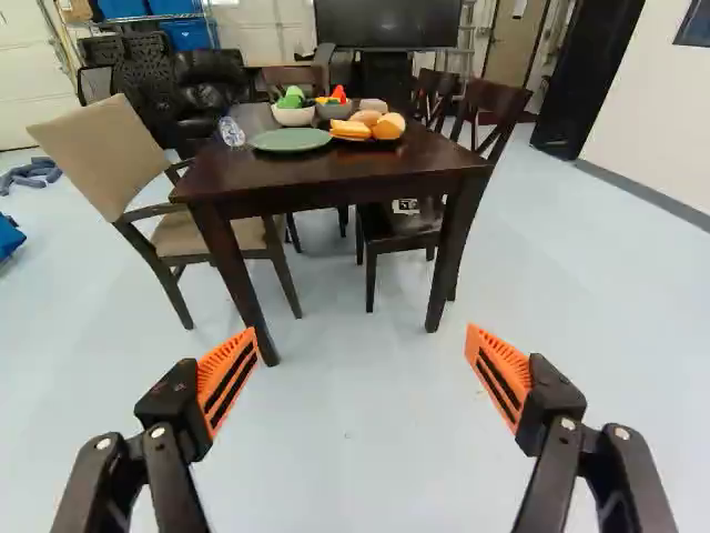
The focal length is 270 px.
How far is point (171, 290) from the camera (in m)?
1.024
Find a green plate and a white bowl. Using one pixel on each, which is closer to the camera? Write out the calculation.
Green plate: pixel (286, 139), depth: about 85.1 cm
White bowl: pixel (286, 117), depth: about 96.6 cm
Compare the depths: 85.1 < 96.6
Closer to the camera: green plate
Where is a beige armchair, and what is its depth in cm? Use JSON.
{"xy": [100, 143], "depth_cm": 77.3}
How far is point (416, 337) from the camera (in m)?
1.131
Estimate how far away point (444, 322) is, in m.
1.193
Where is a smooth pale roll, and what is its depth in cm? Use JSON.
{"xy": [391, 127], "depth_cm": 80.2}
